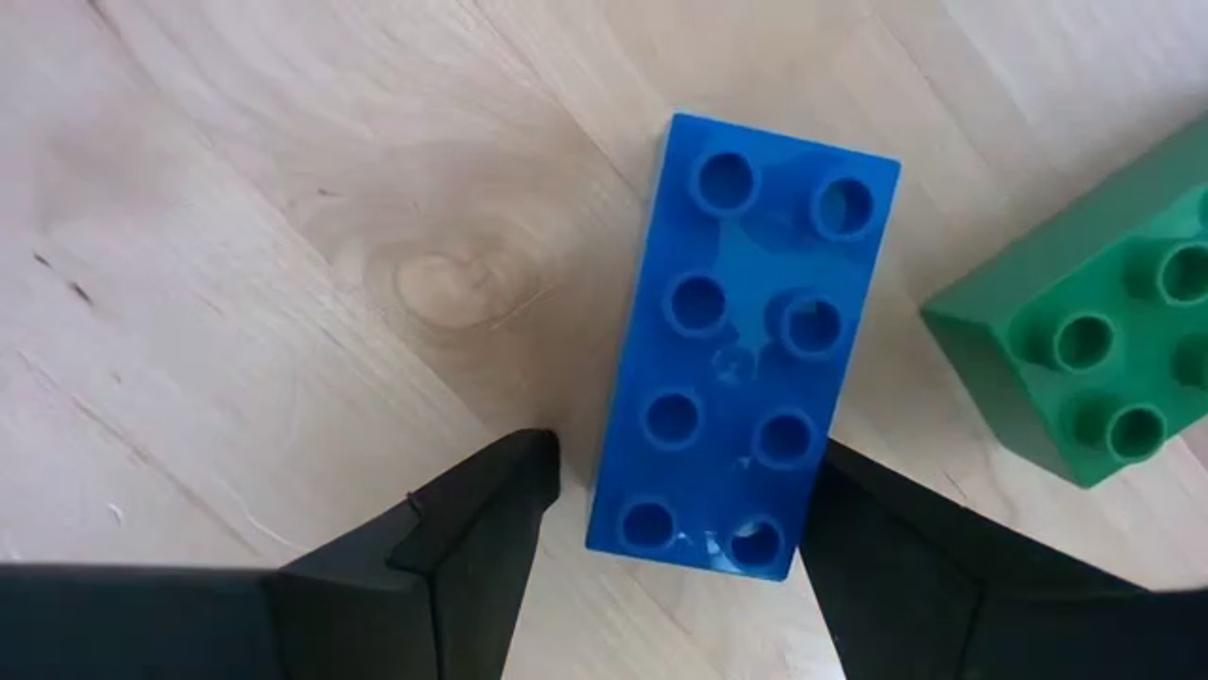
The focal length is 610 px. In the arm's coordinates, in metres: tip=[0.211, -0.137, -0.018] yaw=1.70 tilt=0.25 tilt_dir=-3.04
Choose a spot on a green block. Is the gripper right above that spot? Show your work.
Green block: at (1095, 329)
Where the gripper would land: (666, 452)
Offset right in the image ≈ 0.059 m
Offset up in the image ≈ 0.023 m
Image right, in the arm's axes = (cos(yaw), sin(yaw)) = (cos(1.70), sin(1.70)) = (-0.129, 0.992)
Image up, in the arm's axes = (-sin(yaw), cos(yaw)) = (-0.992, -0.129)
Move = offset right × image right + offset up × image up = 0.059 × (-0.129, 0.992) + 0.023 × (-0.992, -0.129) = (-0.030, 0.056) m
Goal = tip + move = (0.211, -0.137) + (-0.030, 0.056) = (0.181, -0.081) m
Distance to move = √((-0.030)² + 0.056²) = 0.064 m
Lined up (within 0.02 m)? 0.064 ≥ 0.02, so no
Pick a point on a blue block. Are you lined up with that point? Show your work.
Blue block: at (740, 425)
Where the gripper would land: (666, 452)
Offset right in the image ≈ 0.008 m
Offset up in the image ≈ 0.010 m
Image right, in the arm's axes = (cos(yaw), sin(yaw)) = (cos(1.70), sin(1.70)) = (-0.129, 0.992)
Image up, in the arm's axes = (-sin(yaw), cos(yaw)) = (-0.992, -0.129)
Move = offset right × image right + offset up × image up = 0.008 × (-0.129, 0.992) + 0.010 × (-0.992, -0.129) = (-0.011, 0.007) m
Goal = tip + move = (0.211, -0.137) + (-0.011, 0.007) = (0.200, -0.130) m
Distance to move = √((-0.011)² + 0.007²) = 0.013 m
Lined up (within 0.02 m)? 0.013 < 0.02, so yes
